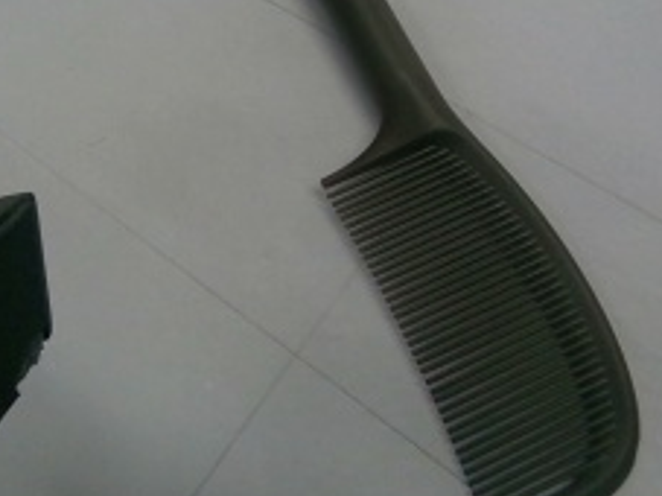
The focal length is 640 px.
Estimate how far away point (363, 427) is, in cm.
17.1
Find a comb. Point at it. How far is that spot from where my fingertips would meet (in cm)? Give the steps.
Where the fingertips would meet: at (349, 220), depth ≈ 11.2 cm
Comb: at (476, 272), depth ≈ 18.1 cm
Forward = object depth − fingertip depth = 18.1 − 11.2 = 6.9 cm
Right of the fingertips ≈ 4.2 cm
Down from the fingertips ≈ 1.9 cm
Distance = √(forward² + right² + down²) = √(6.9² + 4.2² + 1.9²) = 8.3 cm
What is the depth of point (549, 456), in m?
0.163
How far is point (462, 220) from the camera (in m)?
0.185
